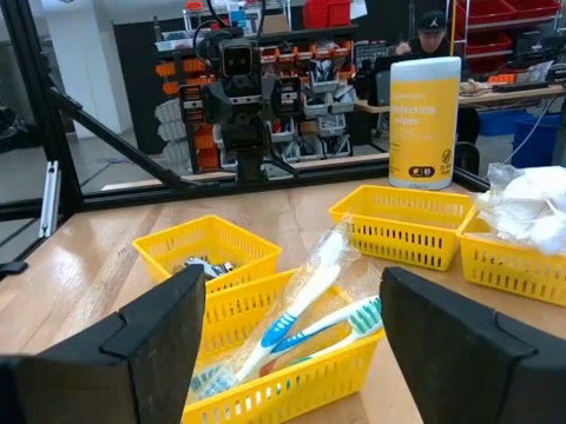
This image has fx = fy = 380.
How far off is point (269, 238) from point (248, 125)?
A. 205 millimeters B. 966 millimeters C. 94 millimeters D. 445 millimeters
A
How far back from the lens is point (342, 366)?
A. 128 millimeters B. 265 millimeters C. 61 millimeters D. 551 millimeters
B
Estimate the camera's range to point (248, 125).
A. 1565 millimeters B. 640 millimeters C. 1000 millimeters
B
